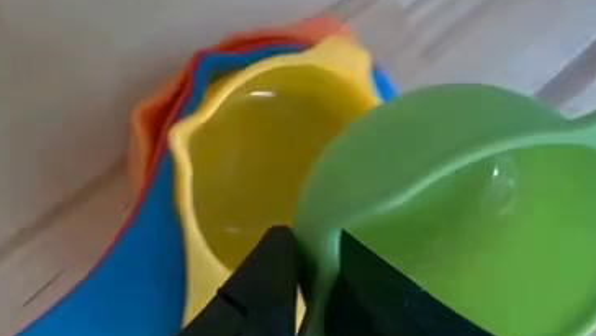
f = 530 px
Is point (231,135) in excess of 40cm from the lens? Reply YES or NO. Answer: NO
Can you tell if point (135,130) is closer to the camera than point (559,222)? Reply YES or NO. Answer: NO
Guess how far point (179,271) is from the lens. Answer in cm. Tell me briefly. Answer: It's about 14.2cm away.
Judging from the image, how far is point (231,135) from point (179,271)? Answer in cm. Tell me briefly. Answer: I get 4.7cm.
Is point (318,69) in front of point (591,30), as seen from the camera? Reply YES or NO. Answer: YES
